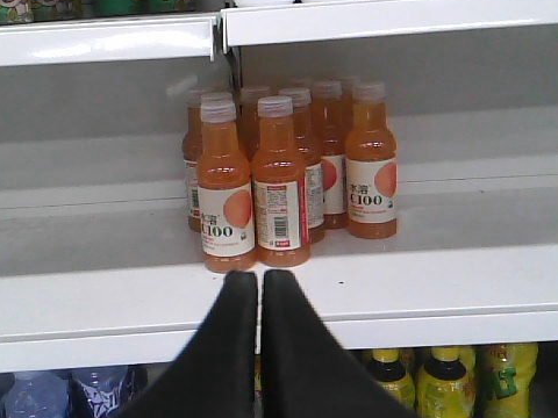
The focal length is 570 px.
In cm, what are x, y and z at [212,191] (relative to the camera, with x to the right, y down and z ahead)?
(-7.5, -2.0, 64.0)

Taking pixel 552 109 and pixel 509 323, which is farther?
pixel 552 109

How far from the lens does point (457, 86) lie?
84.7cm

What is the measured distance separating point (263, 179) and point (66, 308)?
0.828ft

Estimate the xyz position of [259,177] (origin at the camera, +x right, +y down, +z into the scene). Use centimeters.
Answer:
(-2.2, -3.6, 64.9)

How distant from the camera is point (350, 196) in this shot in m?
0.743

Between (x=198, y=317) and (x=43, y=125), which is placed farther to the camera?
(x=43, y=125)

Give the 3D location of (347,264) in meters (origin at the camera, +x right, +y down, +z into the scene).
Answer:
(0.079, 0.064, 0.682)

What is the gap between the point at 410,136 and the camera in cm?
87.2

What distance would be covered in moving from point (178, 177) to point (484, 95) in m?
0.471

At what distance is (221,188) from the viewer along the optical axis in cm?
63.7

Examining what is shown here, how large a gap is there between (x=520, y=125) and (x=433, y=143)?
12.8cm

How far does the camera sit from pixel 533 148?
0.879 meters

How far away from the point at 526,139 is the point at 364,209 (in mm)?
315

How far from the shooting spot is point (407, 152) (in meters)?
0.881

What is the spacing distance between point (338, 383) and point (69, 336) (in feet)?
1.789

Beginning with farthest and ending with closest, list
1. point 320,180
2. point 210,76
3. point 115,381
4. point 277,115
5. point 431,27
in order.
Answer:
1. point 210,76
2. point 115,381
3. point 320,180
4. point 277,115
5. point 431,27

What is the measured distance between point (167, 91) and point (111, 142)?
4.62 inches

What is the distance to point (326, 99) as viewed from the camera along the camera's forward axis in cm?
73.9

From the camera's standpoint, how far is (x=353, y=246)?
28.49 inches

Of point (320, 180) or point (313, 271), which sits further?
point (320, 180)

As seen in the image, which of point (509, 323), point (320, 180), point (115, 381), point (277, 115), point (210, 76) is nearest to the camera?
point (509, 323)

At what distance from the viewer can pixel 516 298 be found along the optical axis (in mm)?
593
